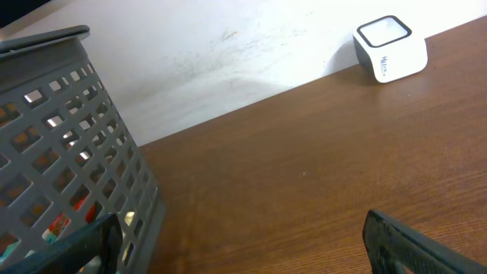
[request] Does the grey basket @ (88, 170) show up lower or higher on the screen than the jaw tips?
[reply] higher
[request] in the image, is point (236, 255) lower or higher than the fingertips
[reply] lower
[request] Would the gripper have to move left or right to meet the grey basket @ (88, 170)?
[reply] left
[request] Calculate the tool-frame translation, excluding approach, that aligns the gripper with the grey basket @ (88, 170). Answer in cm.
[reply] 15.4 to the left / 6.4 down
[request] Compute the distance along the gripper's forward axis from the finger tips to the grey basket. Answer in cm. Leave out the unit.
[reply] 13.3
